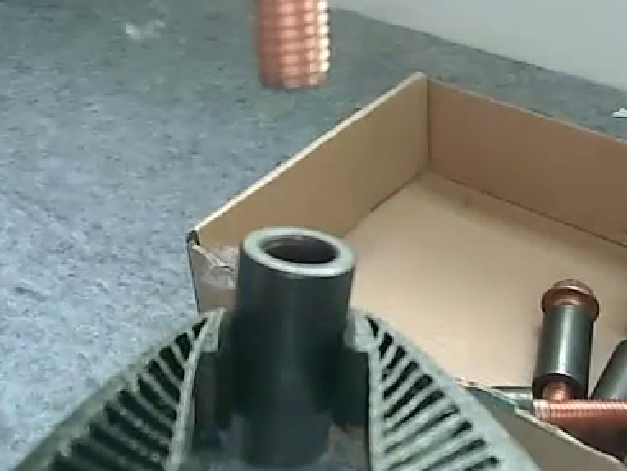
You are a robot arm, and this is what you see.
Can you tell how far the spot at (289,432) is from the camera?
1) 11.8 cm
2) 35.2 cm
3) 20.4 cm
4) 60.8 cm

1

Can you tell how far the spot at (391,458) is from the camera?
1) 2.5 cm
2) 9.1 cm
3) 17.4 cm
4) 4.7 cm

2

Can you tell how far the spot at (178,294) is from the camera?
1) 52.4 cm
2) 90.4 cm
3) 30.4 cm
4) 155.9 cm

3

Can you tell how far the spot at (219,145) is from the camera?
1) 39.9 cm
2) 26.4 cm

1

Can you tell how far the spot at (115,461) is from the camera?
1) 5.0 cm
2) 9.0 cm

2

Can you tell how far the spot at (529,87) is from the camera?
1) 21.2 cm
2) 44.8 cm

2

